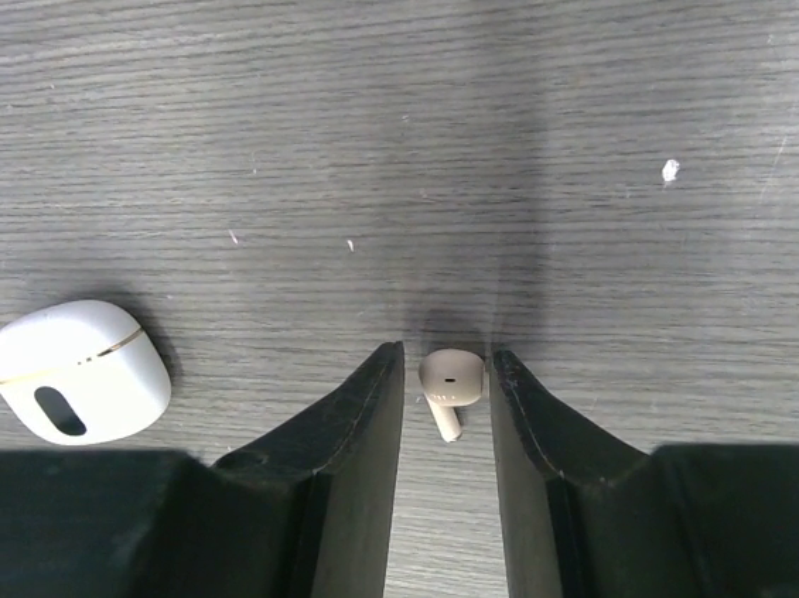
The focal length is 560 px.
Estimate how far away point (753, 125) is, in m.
0.114
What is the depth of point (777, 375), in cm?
13.6
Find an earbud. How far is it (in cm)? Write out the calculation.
Position in the image: (450, 373)
Opposite edges: (426, 395), (480, 395)
Span in the image = 480 - 426 = 54 px
True span ≈ 1.4 cm
Depth = focal length · true span / span in the image = 560 · 1.4 / 54 = 14.5 cm
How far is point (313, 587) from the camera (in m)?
0.062
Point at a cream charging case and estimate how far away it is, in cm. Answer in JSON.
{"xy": [82, 373], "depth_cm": 15.7}
